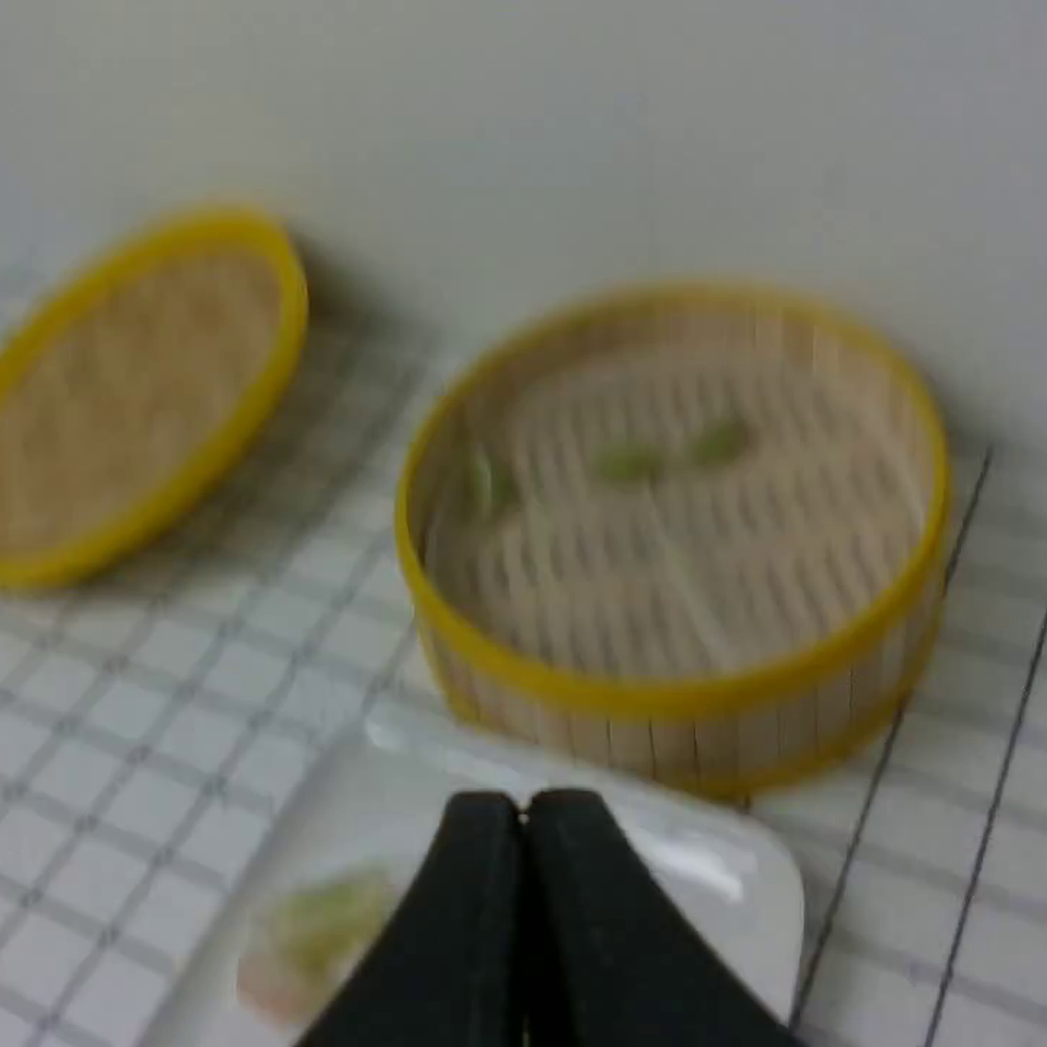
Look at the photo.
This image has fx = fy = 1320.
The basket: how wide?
It measures about 26.3 cm.
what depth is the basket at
Roughly 53.9 cm.
